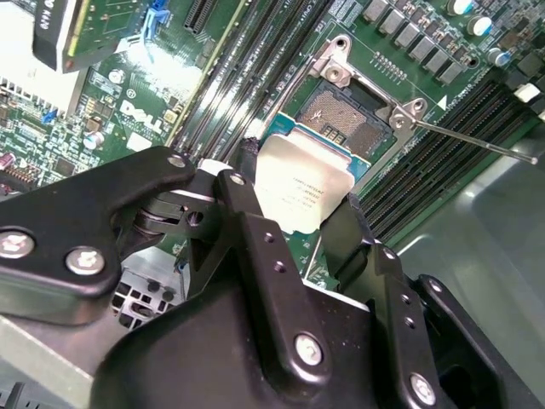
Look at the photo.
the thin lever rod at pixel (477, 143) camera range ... 14.7 centimetres.
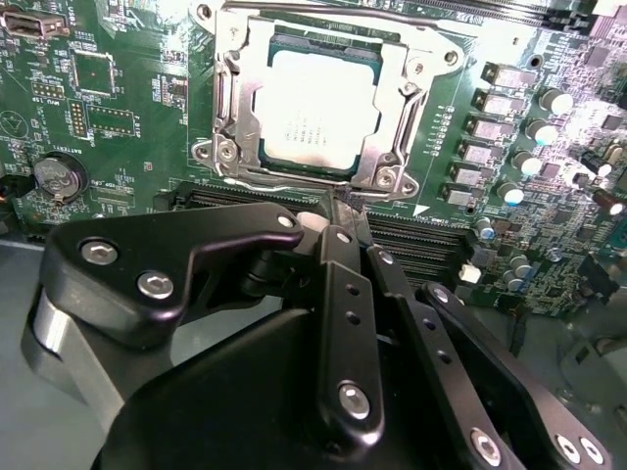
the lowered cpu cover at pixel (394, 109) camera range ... 15.3 centimetres.
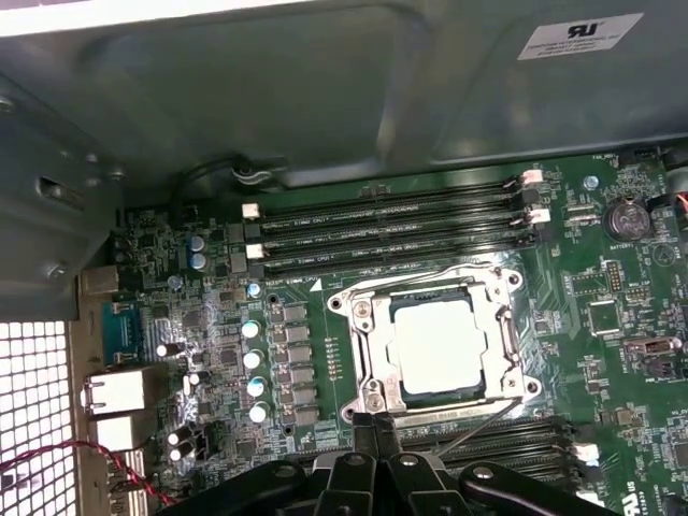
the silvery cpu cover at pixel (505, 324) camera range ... 21.6 centimetres.
